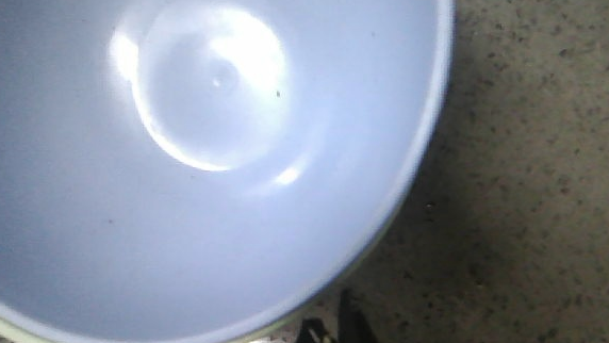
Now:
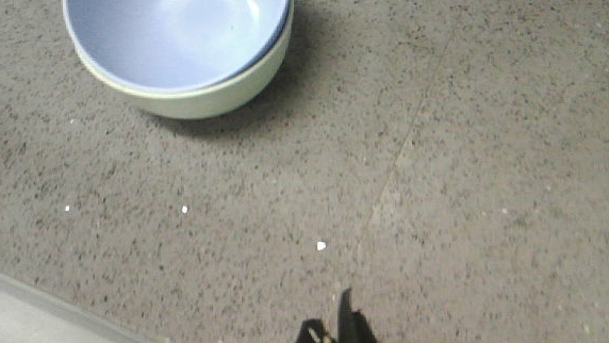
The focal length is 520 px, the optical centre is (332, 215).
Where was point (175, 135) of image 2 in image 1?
hidden
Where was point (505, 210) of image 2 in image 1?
out of view
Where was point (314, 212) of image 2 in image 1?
out of view
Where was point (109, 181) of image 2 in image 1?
out of view
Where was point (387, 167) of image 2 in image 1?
out of view
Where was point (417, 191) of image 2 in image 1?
out of view
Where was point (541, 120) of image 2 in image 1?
out of view
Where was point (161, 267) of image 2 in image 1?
out of view
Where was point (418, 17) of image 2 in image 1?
out of view
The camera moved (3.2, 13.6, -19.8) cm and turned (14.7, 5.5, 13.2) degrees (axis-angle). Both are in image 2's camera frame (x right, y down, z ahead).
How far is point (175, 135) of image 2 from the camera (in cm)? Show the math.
Match in image 1: hidden, so can't triangulate
Depth by eye ≈ 34.3 cm
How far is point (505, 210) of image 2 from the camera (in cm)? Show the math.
Match in image 1: out of view, so can't triangulate
Depth by eye ≈ 30.8 cm
